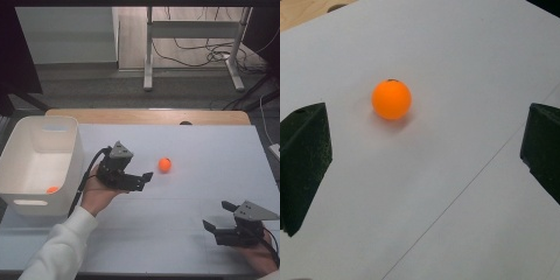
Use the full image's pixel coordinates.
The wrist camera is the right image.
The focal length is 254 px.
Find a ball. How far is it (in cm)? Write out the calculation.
Pixel: (391, 99)
Opposite edges: (392, 79), (392, 121)
Span in pixels = 121 - 79 = 42 px
Actual span ~ 4.1 cm
Distance from the camera = focal length * actual span / span in pixels = 254 * 4.1 / 42 = 24.8 cm
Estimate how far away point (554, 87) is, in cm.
32.4
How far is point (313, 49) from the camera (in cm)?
31.5
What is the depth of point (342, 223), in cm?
20.6
